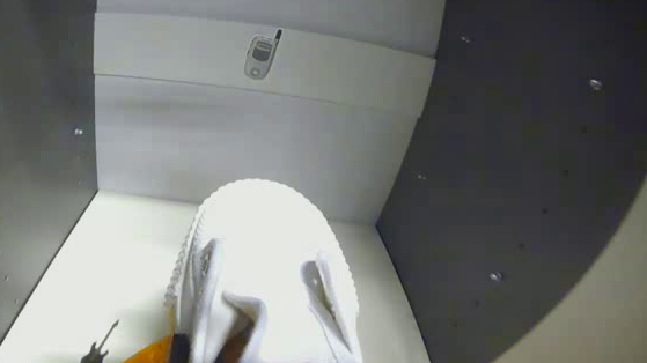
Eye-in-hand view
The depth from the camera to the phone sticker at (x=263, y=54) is 33.3 cm.
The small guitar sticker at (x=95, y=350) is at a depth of 20.9 cm.
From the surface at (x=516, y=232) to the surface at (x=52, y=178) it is 37.1 cm.
